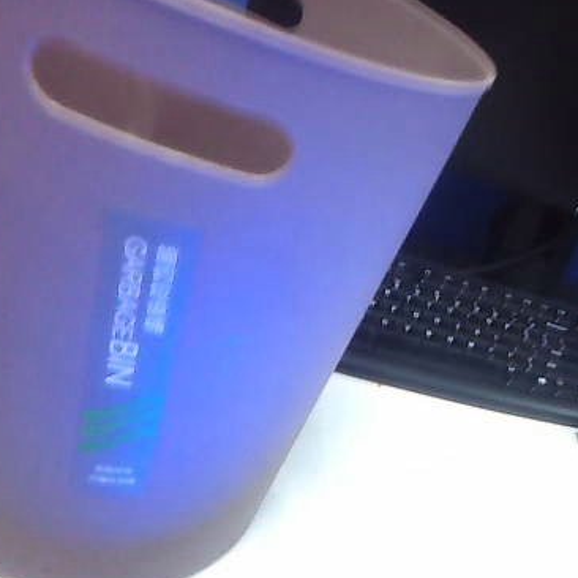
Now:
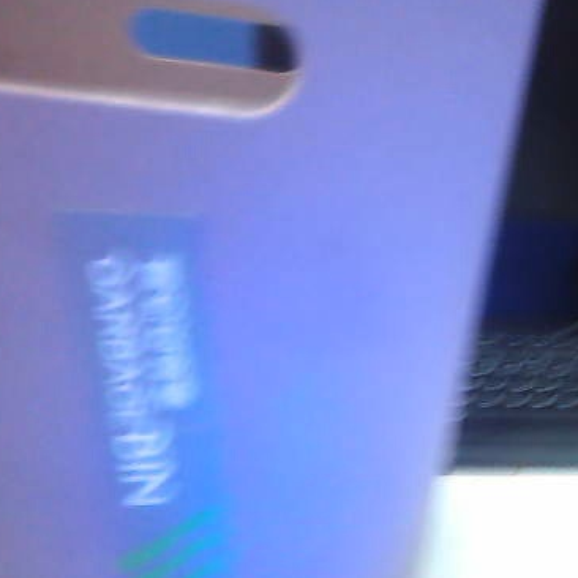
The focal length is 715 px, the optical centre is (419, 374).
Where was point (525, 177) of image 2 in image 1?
[472, 132]
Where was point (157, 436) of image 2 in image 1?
[135, 345]
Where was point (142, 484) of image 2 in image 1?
[115, 371]
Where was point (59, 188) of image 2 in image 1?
[113, 189]
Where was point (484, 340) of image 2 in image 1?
[400, 262]
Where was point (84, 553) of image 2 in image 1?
[64, 403]
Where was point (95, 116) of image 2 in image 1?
[150, 156]
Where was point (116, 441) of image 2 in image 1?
[107, 341]
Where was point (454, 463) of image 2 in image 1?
[345, 366]
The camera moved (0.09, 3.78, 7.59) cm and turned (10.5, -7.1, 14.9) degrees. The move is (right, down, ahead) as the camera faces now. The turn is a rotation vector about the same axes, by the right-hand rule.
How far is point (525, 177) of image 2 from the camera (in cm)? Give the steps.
Match in image 1: (472, 132)
Lens distortion: small
Without the rotation = (472, 132) rotated by (-10.5, 7.1, -14.9) degrees = (511, 251)
Disparity in y = 251 - 177 = 74 px
Pixels from centre = 251 - 374 = -123 px
Depth = (focal length * move down - pixels from centre * move ahead) / disparity = (715 * 3.78 - (-123) * 7.59) / 74 = (2702.7 - (-933.57)) / 74 = 3636.27 / 74 = 49.1 cm
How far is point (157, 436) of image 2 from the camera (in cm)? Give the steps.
Match in image 1: (135, 345)
Lens distortion: small
Without the rotation = (135, 345) rotated by (-10.5, 7.1, -14.9) degrees = (247, 536)
Disparity in y = 536 - 436 = 100 px
Pixels from centre = 536 - 374 = 162 px
Depth = (focal length * move down - pixels from centre * move ahead) / disparity = (715 * 3.78 - 162 * 7.59) / 100 = (2702.7 - 1229.58) / 100 = 1473.12 / 100 = 14.7 cm
